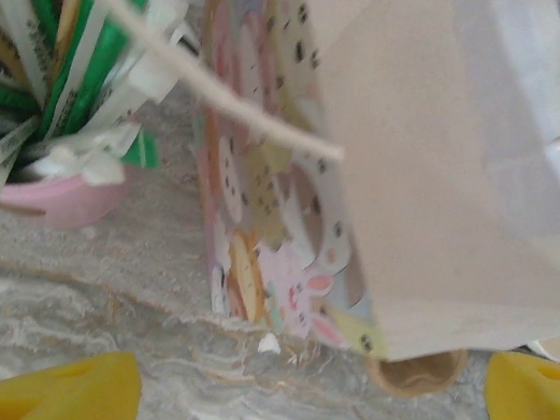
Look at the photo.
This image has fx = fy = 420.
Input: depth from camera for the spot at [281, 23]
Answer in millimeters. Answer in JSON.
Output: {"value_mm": 147}
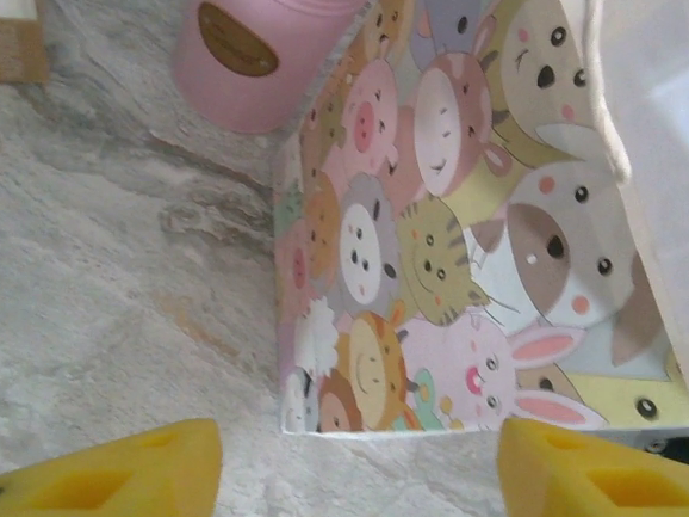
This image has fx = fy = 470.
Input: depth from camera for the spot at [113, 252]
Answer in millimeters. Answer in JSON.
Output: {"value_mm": 310}
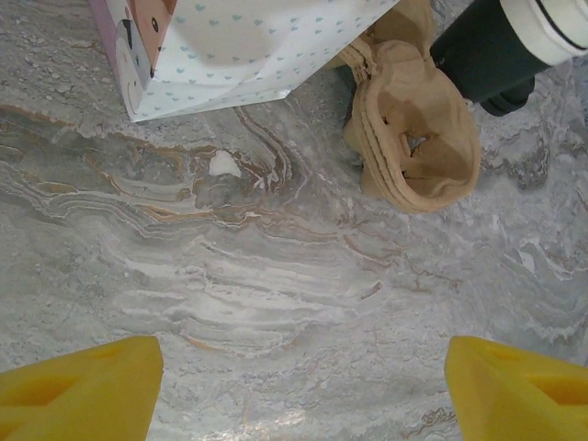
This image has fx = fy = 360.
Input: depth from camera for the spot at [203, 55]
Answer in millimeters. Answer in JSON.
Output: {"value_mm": 157}
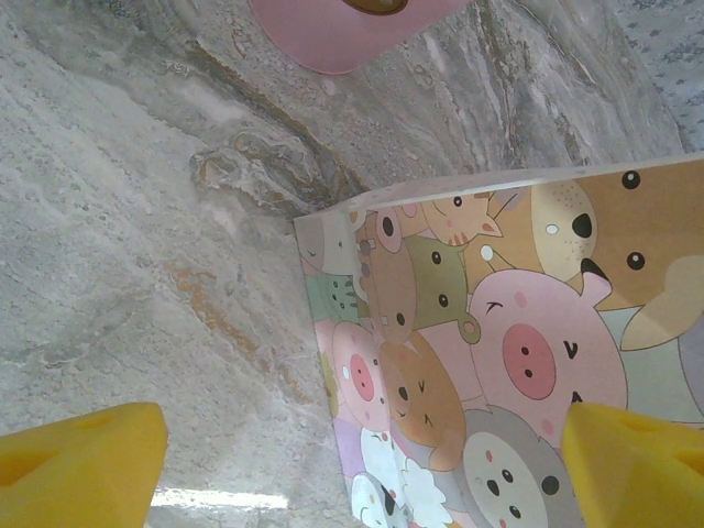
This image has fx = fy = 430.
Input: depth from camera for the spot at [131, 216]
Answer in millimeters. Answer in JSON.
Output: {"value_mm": 213}
